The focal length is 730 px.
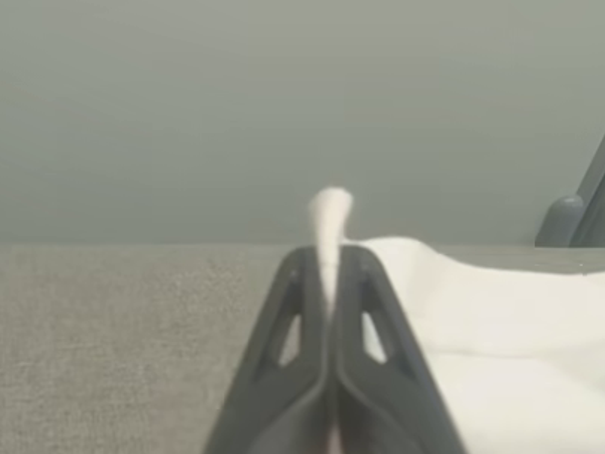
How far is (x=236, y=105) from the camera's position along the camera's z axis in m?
0.579

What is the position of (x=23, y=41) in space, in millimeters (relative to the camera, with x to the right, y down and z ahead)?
(-188, -126, 502)

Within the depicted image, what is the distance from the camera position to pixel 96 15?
50.7 centimetres

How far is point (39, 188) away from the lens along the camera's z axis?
0.567 meters

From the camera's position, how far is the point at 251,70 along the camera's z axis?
56.6 cm

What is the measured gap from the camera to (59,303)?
28.3cm

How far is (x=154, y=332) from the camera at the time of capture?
28.0cm

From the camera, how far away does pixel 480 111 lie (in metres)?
0.659

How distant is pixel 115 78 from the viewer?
0.537 m

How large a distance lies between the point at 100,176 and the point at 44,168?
0.137 ft

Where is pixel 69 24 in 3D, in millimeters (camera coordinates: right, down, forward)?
(-158, -138, 505)

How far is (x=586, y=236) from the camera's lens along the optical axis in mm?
797

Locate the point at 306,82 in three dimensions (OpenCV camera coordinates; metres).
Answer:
(0.005, -0.116, 0.587)
